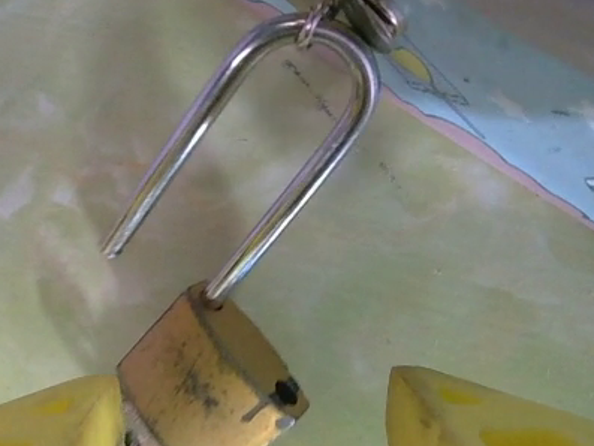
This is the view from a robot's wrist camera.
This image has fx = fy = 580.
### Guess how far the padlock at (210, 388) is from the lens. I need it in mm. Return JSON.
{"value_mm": 104}

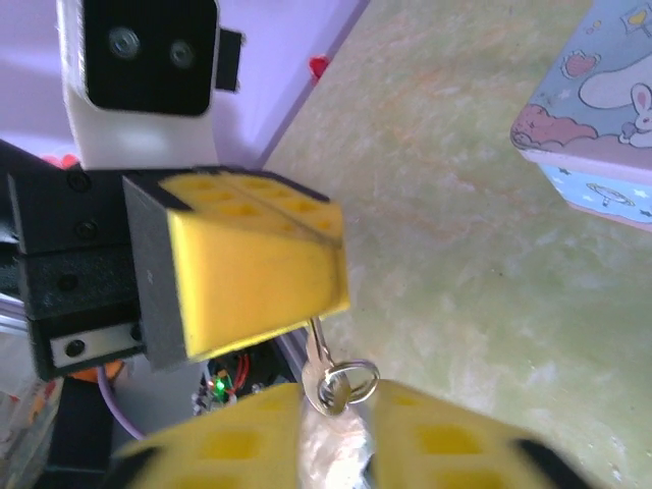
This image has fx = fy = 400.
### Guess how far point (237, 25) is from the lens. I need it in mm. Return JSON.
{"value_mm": 621}

